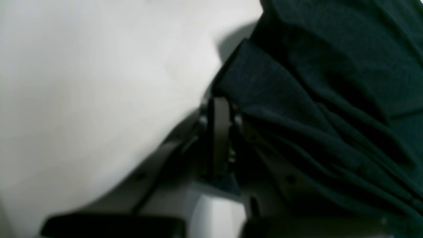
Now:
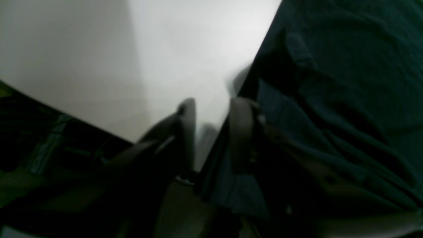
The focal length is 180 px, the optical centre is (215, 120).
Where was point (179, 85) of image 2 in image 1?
out of view
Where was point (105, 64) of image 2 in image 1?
out of view
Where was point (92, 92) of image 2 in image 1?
out of view
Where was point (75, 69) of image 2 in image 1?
out of view
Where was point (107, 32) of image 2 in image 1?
out of view
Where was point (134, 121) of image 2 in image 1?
out of view
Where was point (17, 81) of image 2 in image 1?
out of view
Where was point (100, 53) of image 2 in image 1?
out of view
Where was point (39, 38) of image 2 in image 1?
out of view
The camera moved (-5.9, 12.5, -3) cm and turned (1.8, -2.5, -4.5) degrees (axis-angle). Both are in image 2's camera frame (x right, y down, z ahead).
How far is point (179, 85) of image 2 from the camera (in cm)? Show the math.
Same point in image 1: out of view, so can't triangulate
Estimated depth ≈ 13.2 cm
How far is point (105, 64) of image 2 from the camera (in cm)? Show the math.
Same point in image 1: out of view, so can't triangulate
Estimated depth ≈ 12.3 cm
